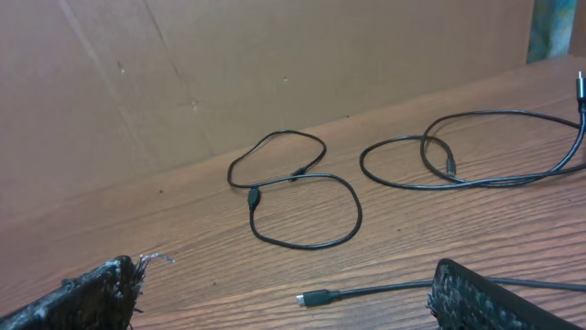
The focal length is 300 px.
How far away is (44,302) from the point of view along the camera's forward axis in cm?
6.3

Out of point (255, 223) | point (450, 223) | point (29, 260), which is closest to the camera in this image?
point (450, 223)

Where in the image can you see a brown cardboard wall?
(274, 55)

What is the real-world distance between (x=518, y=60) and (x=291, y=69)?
450mm

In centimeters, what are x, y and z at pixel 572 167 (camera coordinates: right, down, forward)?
(31.6, 0.4, 32.9)

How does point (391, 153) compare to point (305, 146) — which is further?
point (305, 146)

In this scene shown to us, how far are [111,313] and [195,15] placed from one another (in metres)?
0.557

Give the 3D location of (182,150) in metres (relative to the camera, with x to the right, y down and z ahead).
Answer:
(-0.236, -0.028, 0.650)

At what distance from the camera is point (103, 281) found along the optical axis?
0.074 m

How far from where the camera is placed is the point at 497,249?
0.889ft

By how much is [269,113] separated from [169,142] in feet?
0.742

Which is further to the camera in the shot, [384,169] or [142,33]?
[142,33]

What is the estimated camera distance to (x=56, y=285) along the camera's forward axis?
0.419 metres

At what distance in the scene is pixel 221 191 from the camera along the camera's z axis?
0.511 meters

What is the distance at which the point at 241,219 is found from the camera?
427mm

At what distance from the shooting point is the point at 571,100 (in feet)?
1.436

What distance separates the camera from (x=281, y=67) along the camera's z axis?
1.889ft

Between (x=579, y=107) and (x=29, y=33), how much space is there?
83.0 cm
